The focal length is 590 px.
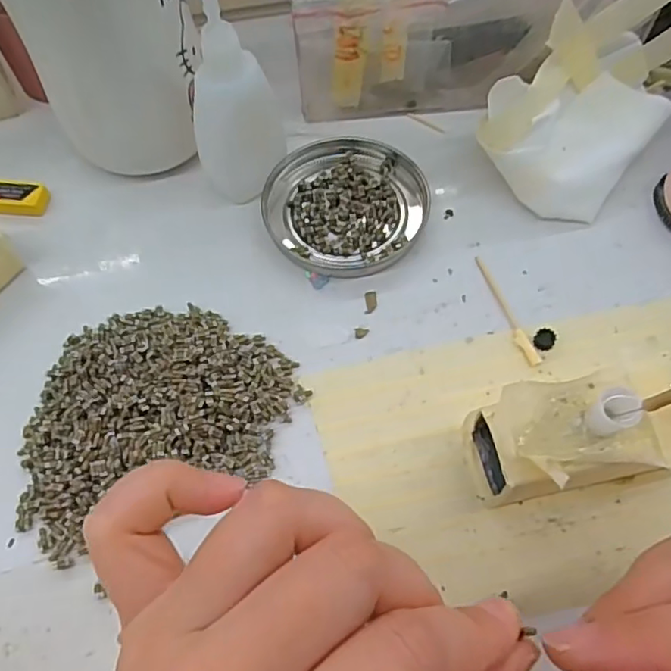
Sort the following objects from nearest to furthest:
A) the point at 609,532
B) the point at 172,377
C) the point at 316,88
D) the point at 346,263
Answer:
1. the point at 609,532
2. the point at 172,377
3. the point at 346,263
4. the point at 316,88

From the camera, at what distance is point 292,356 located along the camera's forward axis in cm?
25.8

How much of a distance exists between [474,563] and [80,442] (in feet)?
0.518

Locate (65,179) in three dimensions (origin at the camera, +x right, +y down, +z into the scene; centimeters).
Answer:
(-14.0, -8.1, 30.7)

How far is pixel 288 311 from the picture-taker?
270mm

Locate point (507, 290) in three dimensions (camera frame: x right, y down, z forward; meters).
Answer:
(0.079, -0.021, 0.271)

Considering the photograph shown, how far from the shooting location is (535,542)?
0.220 m

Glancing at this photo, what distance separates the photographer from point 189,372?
250mm

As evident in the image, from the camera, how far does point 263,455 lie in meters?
0.237

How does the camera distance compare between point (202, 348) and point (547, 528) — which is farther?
point (202, 348)

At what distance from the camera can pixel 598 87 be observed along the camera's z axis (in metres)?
0.288

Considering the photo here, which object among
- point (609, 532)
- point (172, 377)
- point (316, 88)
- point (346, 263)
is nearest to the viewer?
point (609, 532)

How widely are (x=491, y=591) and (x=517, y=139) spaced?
19.2 cm

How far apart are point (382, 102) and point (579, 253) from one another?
13.2cm

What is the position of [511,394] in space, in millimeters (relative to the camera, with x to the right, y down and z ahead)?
(60, 20, 203)

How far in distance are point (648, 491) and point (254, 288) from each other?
184mm

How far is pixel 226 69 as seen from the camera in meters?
0.248

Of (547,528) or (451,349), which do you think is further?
(451,349)

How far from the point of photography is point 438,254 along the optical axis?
282 millimetres

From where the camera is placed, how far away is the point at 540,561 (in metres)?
0.217

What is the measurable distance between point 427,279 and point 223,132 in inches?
4.48

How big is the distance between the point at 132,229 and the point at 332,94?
0.125 m

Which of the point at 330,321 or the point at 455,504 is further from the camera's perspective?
the point at 330,321
